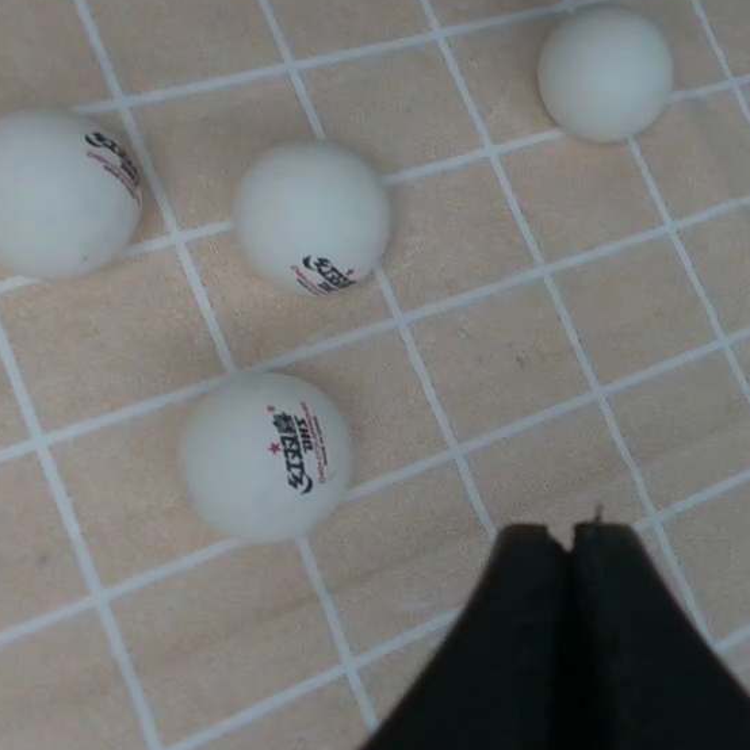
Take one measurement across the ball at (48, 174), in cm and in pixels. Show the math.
True size ≈ 3.8 cm
Edge pixels: (48, 111), (48, 278)
Size in the image = 278 - 111 = 167 px
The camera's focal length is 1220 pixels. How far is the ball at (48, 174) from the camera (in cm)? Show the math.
Distance from the camera = focal length * true size / size in the image = 1220 * 3.8 / 167 = 27.8 cm
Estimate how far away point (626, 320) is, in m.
0.370
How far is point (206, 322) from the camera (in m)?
0.319
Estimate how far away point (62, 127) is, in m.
0.283
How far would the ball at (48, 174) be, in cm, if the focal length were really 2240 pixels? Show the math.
Distance from the camera = focal length * true size / size in the image = 2240 * 3.8 / 167 = 51.0 cm
